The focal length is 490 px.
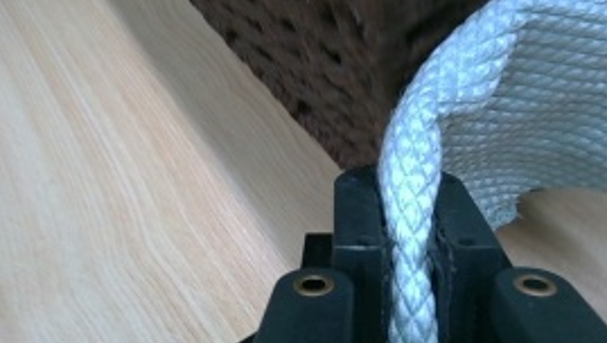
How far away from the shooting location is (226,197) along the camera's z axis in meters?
0.17

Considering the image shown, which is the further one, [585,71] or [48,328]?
[48,328]

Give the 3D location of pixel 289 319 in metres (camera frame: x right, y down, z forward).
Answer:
(-0.002, 0.019, 0.064)

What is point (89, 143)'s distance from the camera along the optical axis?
0.20 meters

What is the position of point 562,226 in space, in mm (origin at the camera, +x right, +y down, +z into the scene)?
(82, 17, 147)

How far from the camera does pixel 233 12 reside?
0.17 m

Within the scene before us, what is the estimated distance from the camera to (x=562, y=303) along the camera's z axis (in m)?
0.06

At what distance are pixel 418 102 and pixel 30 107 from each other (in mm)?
191

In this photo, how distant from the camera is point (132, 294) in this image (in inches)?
6.42

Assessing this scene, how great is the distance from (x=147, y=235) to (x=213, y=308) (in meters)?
0.04

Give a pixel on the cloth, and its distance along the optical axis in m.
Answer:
[572, 98], 0.092 m

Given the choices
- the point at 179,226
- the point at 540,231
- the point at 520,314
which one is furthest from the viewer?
the point at 179,226

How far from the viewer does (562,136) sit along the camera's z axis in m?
0.10

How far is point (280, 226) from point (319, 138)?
34 millimetres

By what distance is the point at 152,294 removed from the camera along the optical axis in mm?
161

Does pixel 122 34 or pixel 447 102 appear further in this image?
pixel 122 34

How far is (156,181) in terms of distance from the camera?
0.607ft

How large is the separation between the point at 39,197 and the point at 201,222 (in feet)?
0.22
